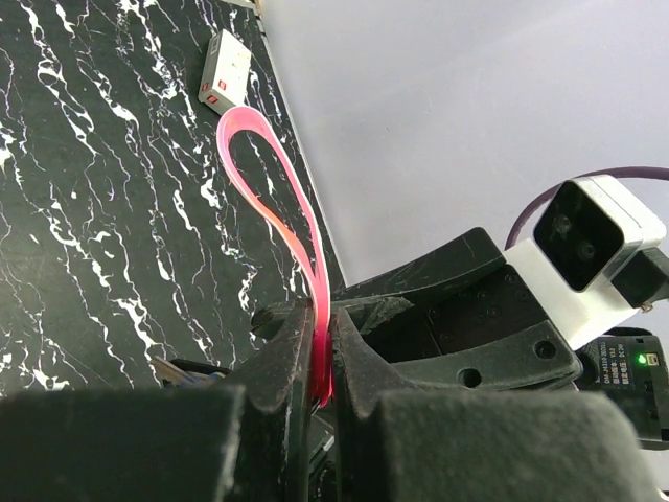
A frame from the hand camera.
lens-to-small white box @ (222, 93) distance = 55.8 centimeters
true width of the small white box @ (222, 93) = 6.2 centimeters
